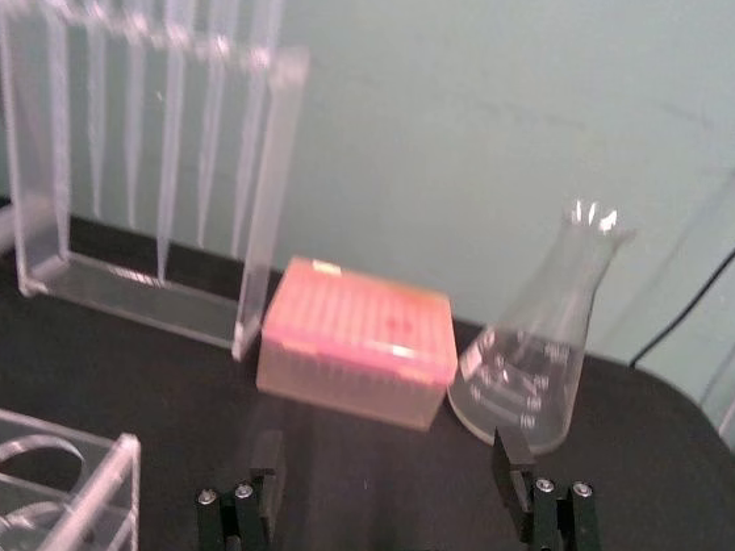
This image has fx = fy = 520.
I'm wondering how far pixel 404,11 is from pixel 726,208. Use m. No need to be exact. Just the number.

0.50

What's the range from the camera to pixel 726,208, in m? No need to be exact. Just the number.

0.71

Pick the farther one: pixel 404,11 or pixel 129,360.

pixel 404,11

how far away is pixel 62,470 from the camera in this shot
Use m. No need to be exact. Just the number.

0.26

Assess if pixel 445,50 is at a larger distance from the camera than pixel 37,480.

yep

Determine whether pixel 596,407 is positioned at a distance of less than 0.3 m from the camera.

nope

